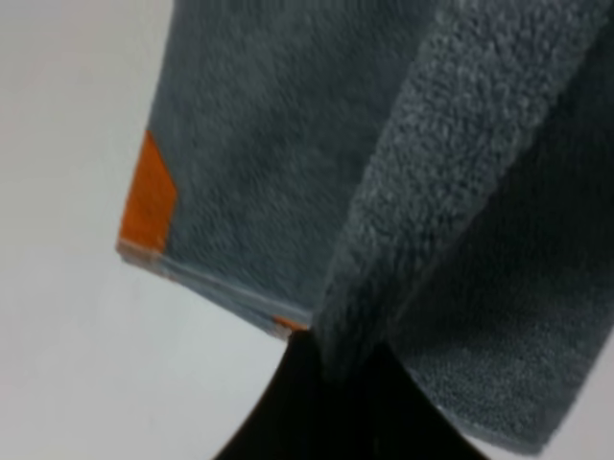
What's the depth to the spot at (52,441)? roughly 0.245 metres
What's the depth to the spot at (254,375)? roughly 0.224 metres
What's the depth to the spot at (47,247)? roughly 0.236 metres
What's the depth to the spot at (34,308)? roughly 0.241 metres
What's the depth to the spot at (296,356)? roughly 0.108 metres
